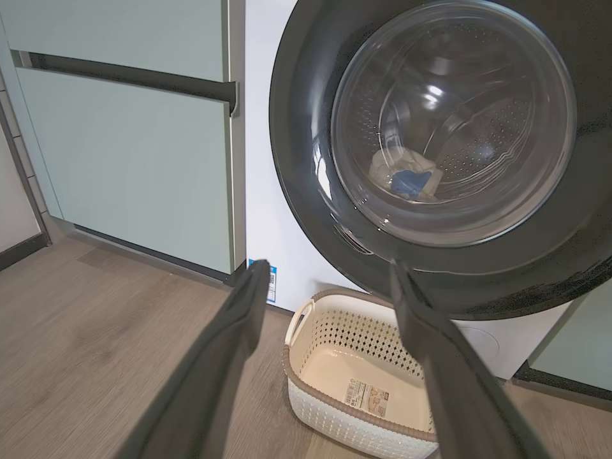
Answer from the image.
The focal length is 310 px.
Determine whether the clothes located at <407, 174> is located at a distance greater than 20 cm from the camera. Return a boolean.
true
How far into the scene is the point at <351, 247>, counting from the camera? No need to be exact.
53 cm
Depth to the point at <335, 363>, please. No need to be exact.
65 cm
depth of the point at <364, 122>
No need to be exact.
47 cm
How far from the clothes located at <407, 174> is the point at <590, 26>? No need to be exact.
27 cm
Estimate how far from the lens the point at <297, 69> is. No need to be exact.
41 cm
